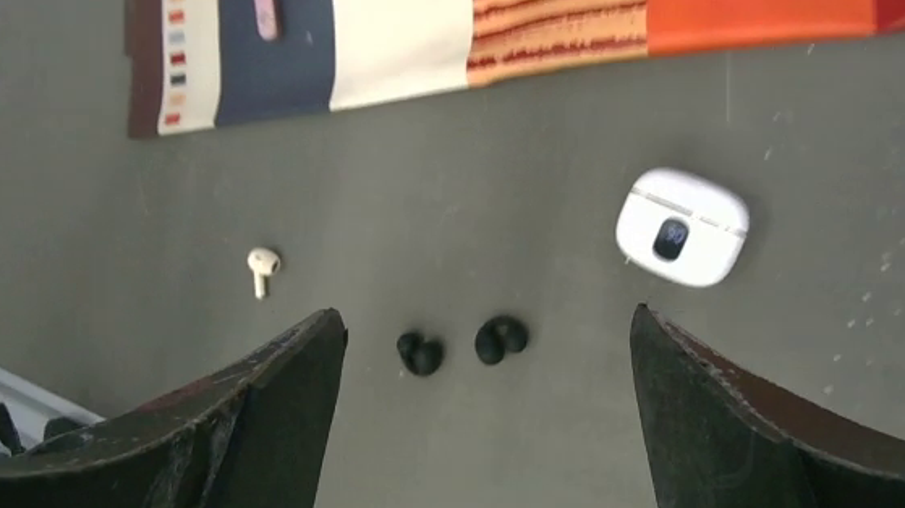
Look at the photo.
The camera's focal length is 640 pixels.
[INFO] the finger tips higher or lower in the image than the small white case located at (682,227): Lower.
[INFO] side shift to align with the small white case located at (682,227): 8.1 cm to the right.
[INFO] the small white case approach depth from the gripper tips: 9.6 cm.
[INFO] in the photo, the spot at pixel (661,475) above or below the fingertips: Below.
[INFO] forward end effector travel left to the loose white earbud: 15.0 cm.
